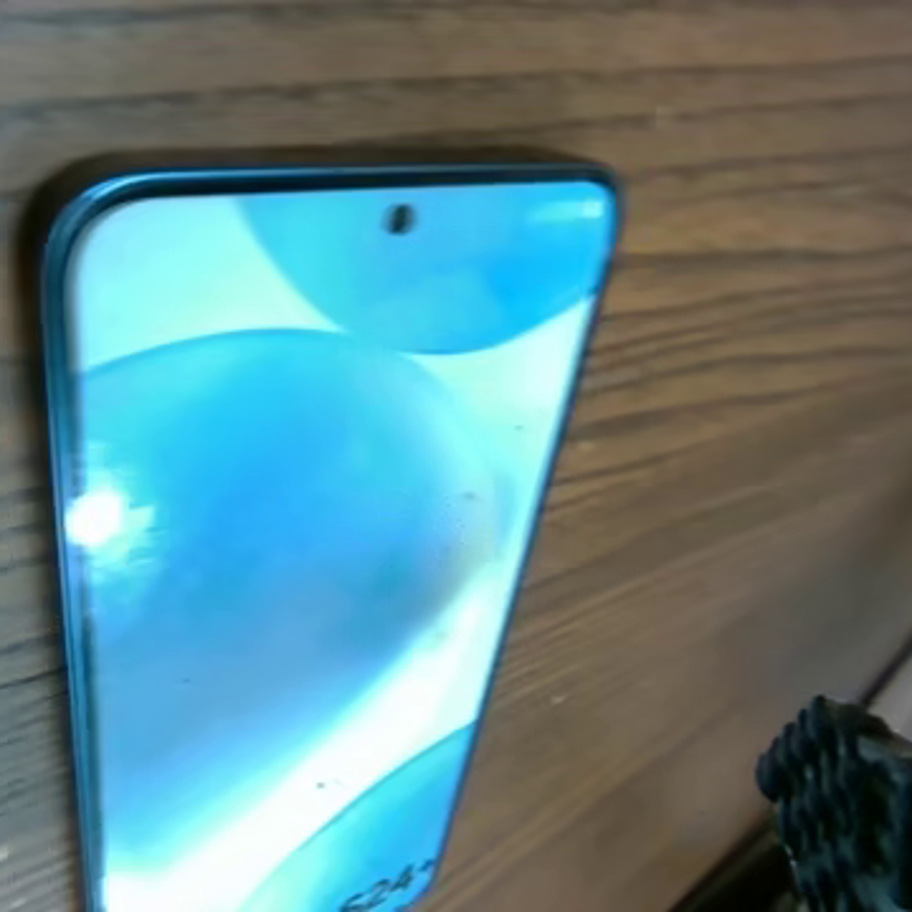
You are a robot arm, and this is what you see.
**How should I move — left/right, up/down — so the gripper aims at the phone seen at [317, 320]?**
0.001 metres to the left, then 0.047 metres up

